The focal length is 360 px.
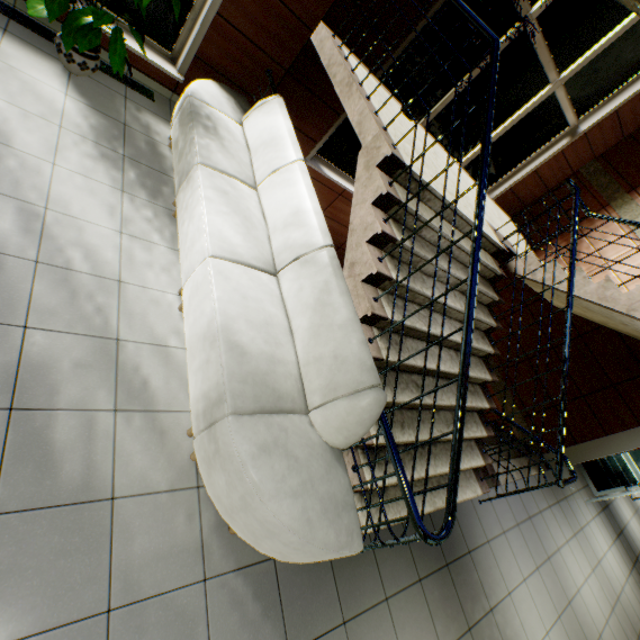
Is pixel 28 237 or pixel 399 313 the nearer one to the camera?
pixel 28 237

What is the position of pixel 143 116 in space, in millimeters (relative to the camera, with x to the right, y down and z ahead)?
(-1925, -2219, 3906)

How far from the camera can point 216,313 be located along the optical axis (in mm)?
2366

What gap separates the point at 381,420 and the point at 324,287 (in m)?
1.02

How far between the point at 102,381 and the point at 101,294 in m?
0.67

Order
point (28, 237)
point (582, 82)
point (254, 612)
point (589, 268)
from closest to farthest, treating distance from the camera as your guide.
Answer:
point (254, 612)
point (28, 237)
point (582, 82)
point (589, 268)

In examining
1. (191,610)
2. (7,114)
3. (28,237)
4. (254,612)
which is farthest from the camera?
(7,114)

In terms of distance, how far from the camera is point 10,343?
200cm

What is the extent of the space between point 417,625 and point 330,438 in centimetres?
192

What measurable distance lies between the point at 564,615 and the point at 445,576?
2438 millimetres

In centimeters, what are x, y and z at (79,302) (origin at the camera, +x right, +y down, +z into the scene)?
(-161, -12, 238)

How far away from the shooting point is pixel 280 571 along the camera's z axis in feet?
7.77

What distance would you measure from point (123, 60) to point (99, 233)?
5.55ft

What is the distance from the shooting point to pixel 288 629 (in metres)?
2.22

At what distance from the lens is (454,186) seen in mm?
4620

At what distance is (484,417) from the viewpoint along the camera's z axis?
460cm

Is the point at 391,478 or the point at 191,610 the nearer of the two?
the point at 191,610

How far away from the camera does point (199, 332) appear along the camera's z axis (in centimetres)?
243

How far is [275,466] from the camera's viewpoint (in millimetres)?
2014

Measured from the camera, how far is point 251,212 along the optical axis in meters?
3.17

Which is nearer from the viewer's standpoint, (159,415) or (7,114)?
(159,415)

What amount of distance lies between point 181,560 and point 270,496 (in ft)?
2.19

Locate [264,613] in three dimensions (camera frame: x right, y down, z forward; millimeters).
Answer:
(-337, 1786, 2174)
